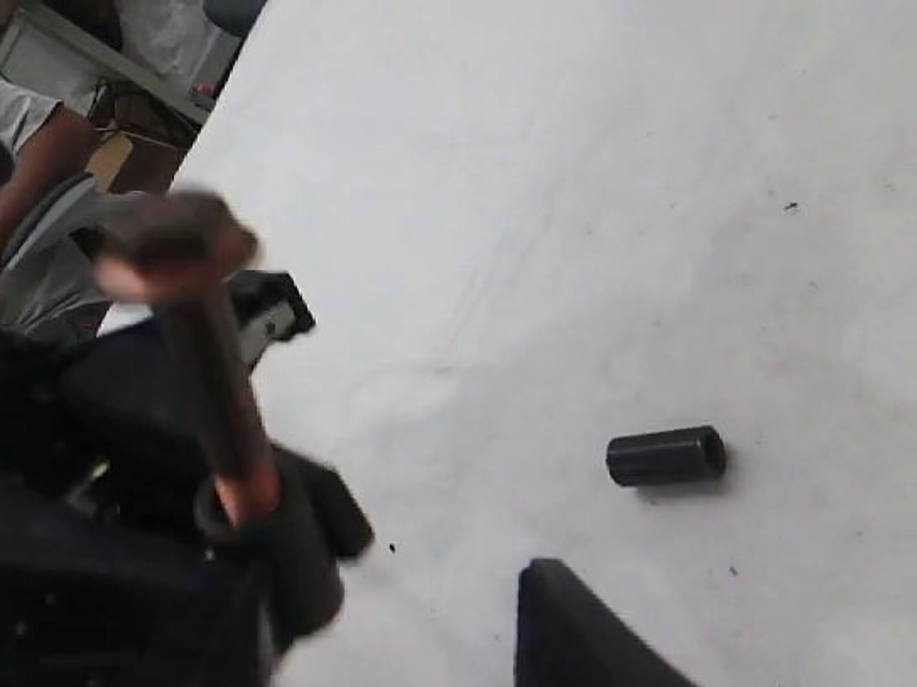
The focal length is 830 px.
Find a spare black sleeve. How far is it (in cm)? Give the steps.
Position in the image: (664, 456)
Edge pixels: (606, 467), (726, 450)
Size in the image = sqrt((726 - 606)^2 + (467 - 450)^2) = 121 px
Physical size ≈ 3.8 cm
Distance = focal length * physical size / size in the image = 830 * 3.8 / 121 = 26.1 cm
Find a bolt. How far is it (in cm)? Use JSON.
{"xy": [210, 363], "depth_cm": 12.0}
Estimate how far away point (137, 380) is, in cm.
15.0
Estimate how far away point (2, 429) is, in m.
0.15
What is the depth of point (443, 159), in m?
0.43
